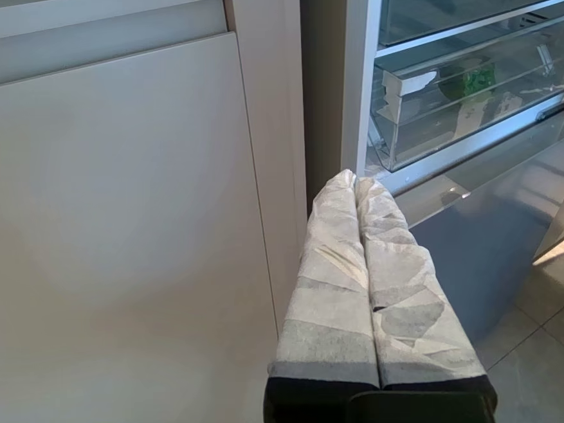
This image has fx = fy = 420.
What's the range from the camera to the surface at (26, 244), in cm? approximately 40.6 cm
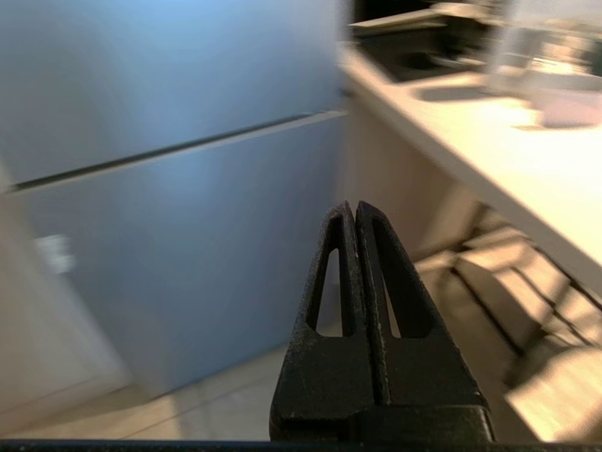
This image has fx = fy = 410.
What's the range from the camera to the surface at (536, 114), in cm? approximately 70.3 cm
